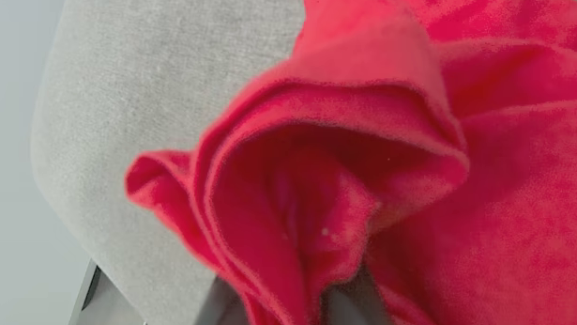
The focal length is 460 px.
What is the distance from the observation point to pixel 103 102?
32.1 centimetres

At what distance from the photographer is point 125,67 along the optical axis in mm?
305

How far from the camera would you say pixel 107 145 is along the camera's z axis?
0.306 m

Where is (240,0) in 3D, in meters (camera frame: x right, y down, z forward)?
(-0.023, -0.078, 0.225)

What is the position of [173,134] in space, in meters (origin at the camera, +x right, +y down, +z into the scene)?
(-0.062, -0.015, 0.249)

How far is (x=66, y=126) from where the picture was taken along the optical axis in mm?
367

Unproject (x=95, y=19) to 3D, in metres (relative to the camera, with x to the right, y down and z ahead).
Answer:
(-0.151, -0.112, 0.361)

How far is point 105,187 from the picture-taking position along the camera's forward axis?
297mm

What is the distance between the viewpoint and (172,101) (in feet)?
0.837

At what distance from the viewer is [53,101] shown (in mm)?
402

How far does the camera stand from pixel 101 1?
14.13 inches

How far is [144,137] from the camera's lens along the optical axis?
271 millimetres
